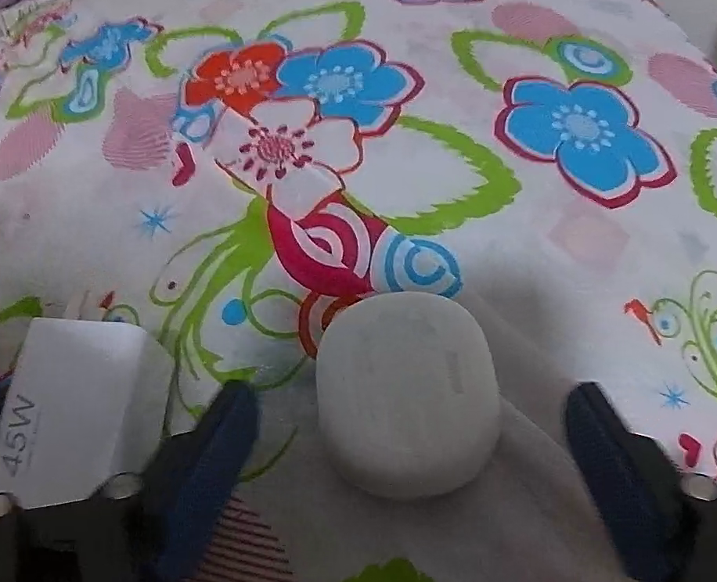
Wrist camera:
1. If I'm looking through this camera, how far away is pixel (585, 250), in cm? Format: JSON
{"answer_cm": 15.0}
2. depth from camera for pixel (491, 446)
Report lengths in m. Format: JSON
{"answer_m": 0.107}
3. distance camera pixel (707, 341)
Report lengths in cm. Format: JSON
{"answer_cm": 12.8}
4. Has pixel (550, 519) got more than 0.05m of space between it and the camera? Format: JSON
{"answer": true}
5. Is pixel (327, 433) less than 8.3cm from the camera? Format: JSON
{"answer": false}
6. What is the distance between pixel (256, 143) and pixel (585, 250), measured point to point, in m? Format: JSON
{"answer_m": 0.133}
